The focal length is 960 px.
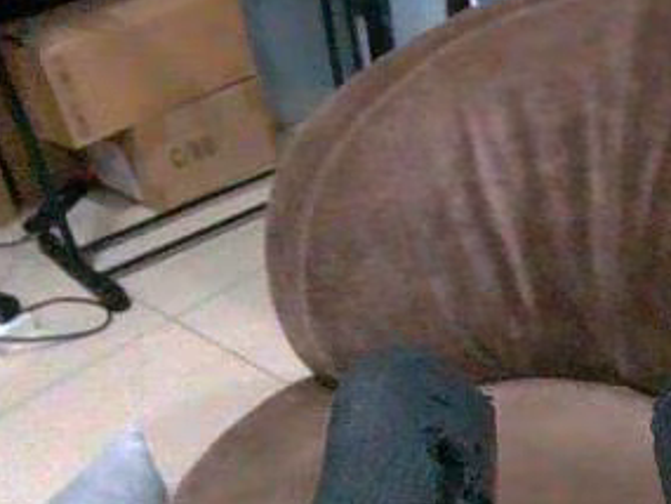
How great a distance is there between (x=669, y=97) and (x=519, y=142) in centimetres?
12.8

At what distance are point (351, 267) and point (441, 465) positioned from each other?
73.9 centimetres

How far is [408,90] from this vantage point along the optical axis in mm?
808

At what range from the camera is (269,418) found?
0.875m

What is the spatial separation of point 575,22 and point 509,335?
0.273 metres

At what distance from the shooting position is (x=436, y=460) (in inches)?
2.97

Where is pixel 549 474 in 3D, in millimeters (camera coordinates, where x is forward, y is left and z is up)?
(716, -167, -173)

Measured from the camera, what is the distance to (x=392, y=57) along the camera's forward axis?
2.773ft

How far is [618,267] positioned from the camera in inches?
30.41

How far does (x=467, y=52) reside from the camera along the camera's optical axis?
0.806 m

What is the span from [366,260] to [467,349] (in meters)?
0.123

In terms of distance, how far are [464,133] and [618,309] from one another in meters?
0.197

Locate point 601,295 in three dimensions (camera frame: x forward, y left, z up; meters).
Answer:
(0.789, -0.227, -0.037)

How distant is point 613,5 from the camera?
2.544 feet

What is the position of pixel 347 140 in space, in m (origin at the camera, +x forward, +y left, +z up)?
(0.812, -0.013, 0.091)

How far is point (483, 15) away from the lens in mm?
826

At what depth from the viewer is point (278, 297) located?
0.860 meters

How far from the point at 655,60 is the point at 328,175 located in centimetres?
28.3
